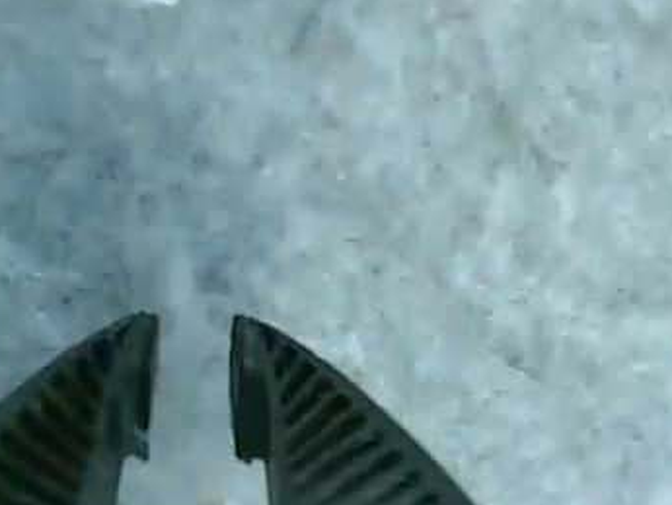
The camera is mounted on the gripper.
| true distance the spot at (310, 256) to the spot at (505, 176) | 3 cm |
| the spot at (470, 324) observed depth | 14 cm |
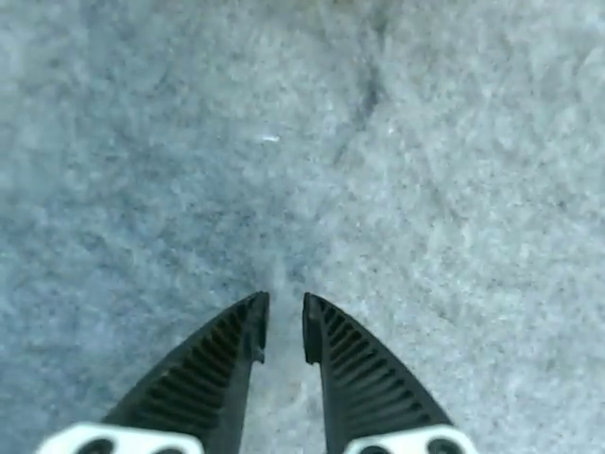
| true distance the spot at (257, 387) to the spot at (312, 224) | 5 cm |
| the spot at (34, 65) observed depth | 12 cm |
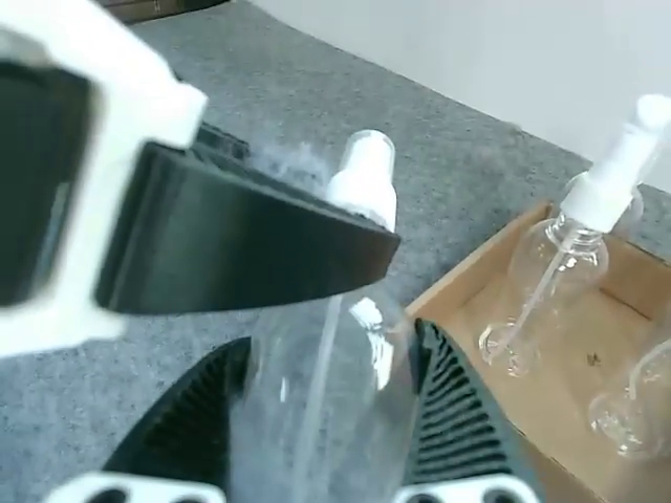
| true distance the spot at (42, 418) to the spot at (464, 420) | 24 cm |
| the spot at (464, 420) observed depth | 9 cm |
